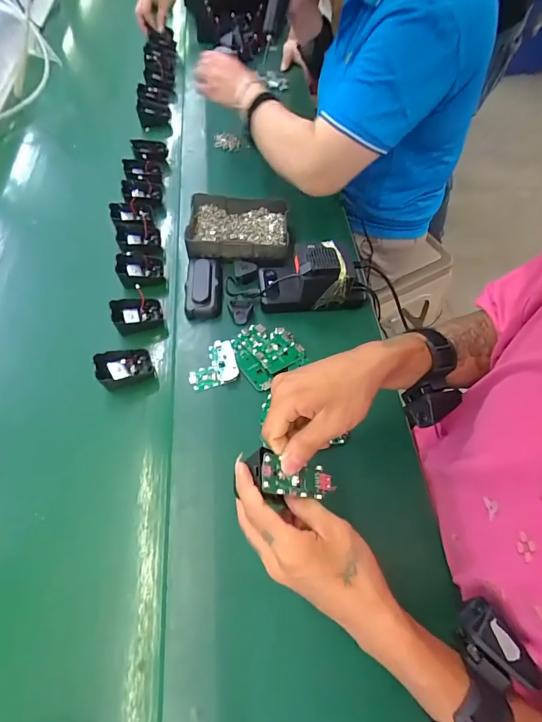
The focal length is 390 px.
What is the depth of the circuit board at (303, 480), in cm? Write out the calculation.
Edge pixels: (260, 475), (334, 486)
Actual size ≈ 6.3 cm
Apparent size = √((334 − 260)² + (486 − 475)²) = 75 px
Distance from the camera = focal length × actual size / apparent size = 390 × 6.3 / 75 = 32.8 cm
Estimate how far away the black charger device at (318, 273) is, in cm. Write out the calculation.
Edge pixels: (258, 281), (361, 274)
Actual size ≈ 14.8 cm
Apparent size = √((361 − 258)² + (281 − 274)²) = 103 px
Distance from the camera = focal length × actual size / apparent size = 390 × 14.8 / 103 = 56.0 cm
